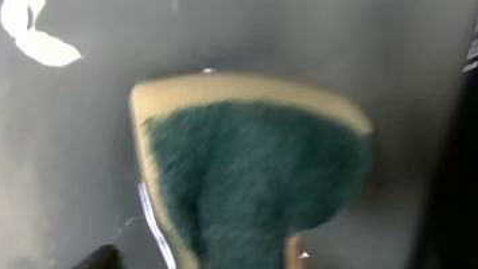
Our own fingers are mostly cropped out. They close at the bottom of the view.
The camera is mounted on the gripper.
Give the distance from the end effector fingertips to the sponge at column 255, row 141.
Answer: About 0.030 metres straight-line.
